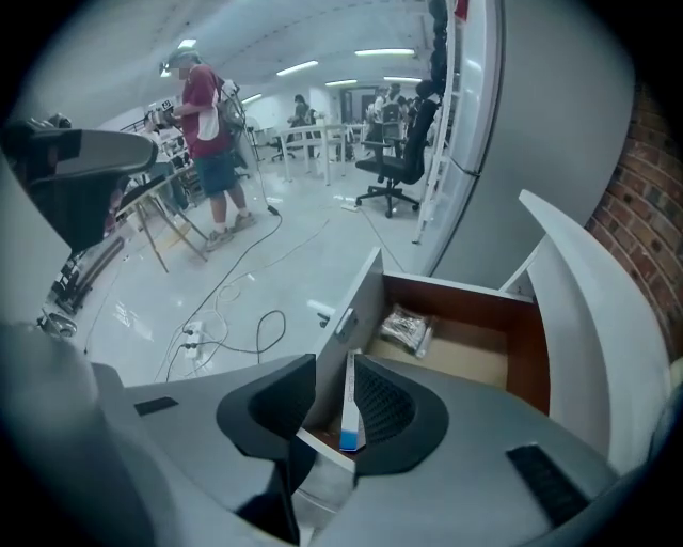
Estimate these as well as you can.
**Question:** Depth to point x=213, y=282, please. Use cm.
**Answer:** I'd say 97.1 cm.

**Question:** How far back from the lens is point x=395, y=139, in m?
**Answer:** 1.285 m.

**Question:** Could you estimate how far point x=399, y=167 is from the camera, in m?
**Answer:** Somewhere near 1.111 m.

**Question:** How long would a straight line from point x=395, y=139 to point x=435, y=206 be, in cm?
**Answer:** Somewhere around 111.1 cm.

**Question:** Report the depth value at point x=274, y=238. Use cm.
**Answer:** Estimated at 122.7 cm.

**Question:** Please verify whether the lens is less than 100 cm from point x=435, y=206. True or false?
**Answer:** true

